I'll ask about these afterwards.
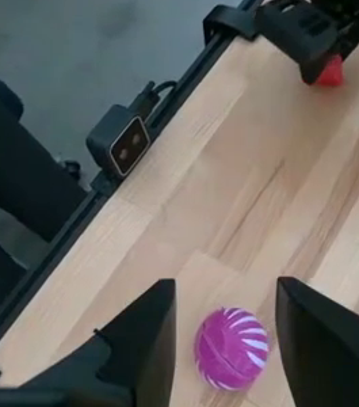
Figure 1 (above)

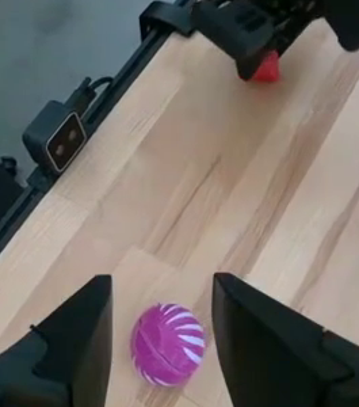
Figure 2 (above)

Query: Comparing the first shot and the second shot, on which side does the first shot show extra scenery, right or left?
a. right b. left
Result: b.
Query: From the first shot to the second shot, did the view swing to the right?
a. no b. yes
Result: b.
